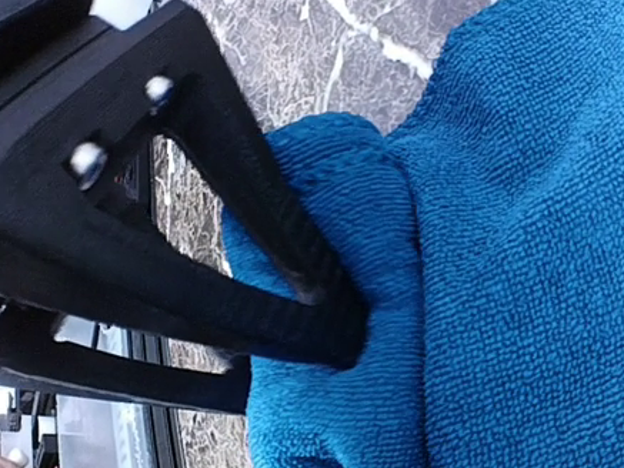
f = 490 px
> Depth ordering question: pixel (434, 140) in front of pixel (594, 464) relative to the camera? (Y/N)
N
> Does pixel (373, 413) sit beyond the 20 cm mark from the camera? (Y/N)
N
> Estimate the real-world distance between pixel (86, 387) and pixel (594, 464). Roughly is fine.
roughly 11 cm
> Give the 3D distance separating pixel (434, 140) and pixel (40, 384). Roughly is fine.
roughly 11 cm
